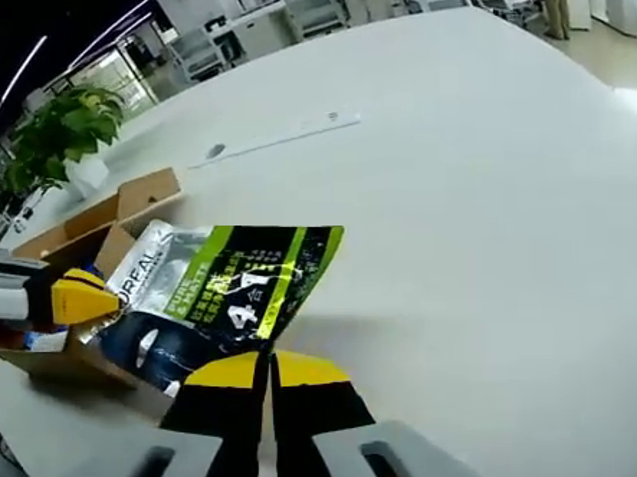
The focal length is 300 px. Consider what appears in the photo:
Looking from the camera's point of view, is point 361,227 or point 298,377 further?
point 361,227

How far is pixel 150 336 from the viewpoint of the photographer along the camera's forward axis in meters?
0.150

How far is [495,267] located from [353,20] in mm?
2795

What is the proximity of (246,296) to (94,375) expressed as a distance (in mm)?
201

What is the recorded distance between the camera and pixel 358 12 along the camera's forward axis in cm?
204.7

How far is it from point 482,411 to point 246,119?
553mm

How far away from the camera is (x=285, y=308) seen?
0.475 feet

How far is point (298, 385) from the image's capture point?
86 mm

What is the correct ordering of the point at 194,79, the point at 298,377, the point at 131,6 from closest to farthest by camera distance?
the point at 298,377
the point at 194,79
the point at 131,6

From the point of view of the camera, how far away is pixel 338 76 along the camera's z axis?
1.699ft

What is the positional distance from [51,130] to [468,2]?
2.535 metres

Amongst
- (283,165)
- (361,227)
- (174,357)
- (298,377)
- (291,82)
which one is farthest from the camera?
(291,82)

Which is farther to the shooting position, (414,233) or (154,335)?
(414,233)

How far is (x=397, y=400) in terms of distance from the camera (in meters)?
0.174

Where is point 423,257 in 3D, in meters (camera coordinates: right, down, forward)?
(0.085, 0.016, 0.235)

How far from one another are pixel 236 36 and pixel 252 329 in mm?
3254

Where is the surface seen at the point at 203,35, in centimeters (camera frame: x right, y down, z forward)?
(-114.9, -219.0, 254.4)

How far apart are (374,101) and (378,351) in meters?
0.355

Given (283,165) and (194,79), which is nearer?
(283,165)

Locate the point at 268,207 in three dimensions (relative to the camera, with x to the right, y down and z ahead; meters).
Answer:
(-0.056, -0.035, 0.337)

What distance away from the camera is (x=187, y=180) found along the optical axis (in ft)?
1.481

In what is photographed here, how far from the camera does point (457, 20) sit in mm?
567

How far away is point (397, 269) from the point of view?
0.237 meters
